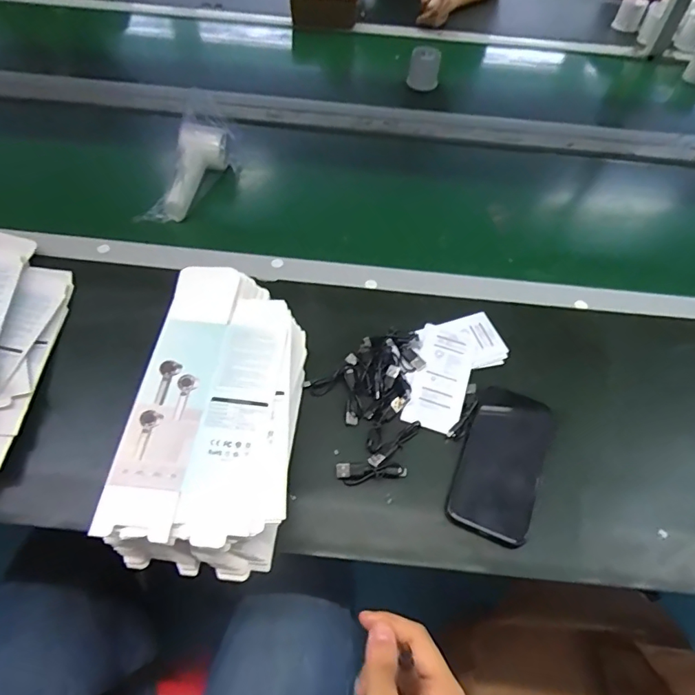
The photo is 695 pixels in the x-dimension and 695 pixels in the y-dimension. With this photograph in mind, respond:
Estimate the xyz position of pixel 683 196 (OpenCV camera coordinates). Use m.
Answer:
(0.584, -0.262, 0.838)

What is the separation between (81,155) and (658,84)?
1.195 meters

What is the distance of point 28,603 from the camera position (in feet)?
1.861

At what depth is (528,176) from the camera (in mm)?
836

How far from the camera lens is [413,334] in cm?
52.8

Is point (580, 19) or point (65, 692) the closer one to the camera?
point (65, 692)

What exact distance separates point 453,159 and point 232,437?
642 mm

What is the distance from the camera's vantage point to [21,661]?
1.660 feet

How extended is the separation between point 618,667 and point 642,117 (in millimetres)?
1189

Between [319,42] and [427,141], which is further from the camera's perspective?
[319,42]

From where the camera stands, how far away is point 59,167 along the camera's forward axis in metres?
0.865

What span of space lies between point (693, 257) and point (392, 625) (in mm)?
900

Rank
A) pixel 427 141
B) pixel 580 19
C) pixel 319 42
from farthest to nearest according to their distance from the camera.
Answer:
pixel 580 19, pixel 319 42, pixel 427 141

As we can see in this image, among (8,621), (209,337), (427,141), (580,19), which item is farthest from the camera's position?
(580,19)

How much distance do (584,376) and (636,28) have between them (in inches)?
41.64

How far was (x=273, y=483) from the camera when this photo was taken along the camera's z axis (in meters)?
0.384

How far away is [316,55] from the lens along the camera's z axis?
1049mm

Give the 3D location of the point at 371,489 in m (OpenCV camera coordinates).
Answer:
(0.022, 0.131, 0.445)

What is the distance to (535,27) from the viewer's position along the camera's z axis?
1335mm

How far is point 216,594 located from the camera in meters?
0.651

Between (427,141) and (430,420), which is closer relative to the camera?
(430,420)

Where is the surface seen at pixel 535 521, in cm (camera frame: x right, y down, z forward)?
(16.8, 15.5, 43.2)

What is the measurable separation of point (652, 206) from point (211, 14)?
0.976m
